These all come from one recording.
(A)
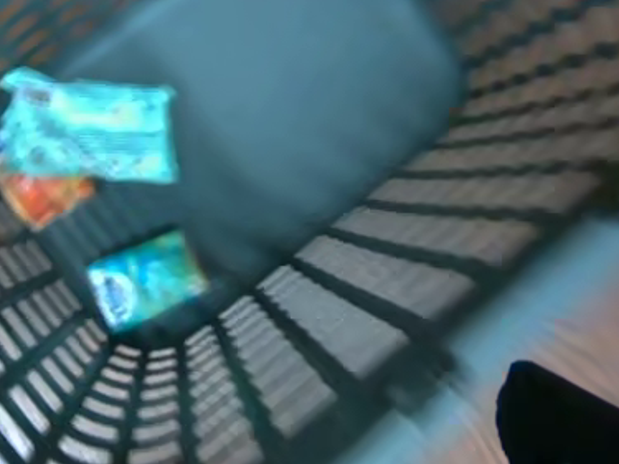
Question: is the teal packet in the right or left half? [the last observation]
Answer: left

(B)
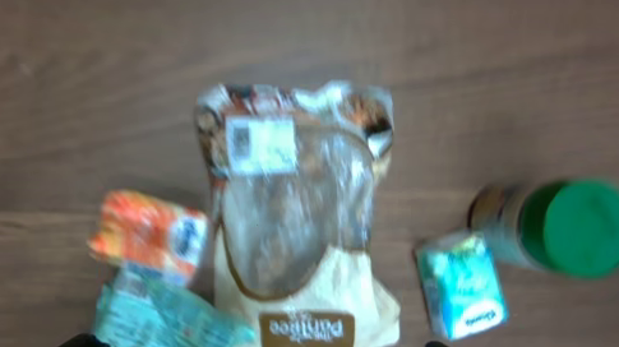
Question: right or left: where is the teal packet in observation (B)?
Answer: right

